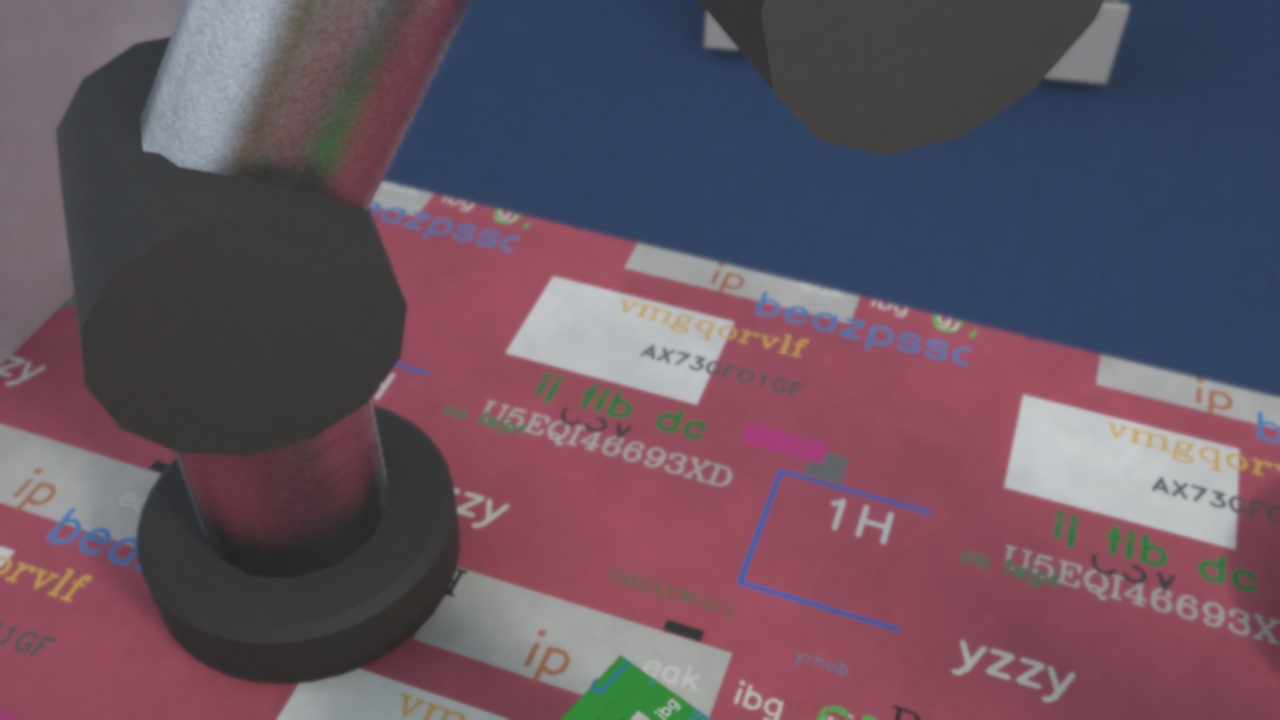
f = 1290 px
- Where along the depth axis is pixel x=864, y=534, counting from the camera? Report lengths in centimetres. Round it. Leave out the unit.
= 53
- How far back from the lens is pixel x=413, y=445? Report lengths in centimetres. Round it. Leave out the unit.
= 52
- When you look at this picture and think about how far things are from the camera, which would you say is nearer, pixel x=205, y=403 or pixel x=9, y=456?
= pixel x=205, y=403
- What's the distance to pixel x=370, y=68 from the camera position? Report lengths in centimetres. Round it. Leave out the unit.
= 34
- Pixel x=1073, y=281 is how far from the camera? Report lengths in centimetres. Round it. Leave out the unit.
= 159
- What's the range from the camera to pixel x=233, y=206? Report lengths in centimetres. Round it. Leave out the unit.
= 34
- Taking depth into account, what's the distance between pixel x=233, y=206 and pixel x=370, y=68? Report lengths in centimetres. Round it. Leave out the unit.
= 5
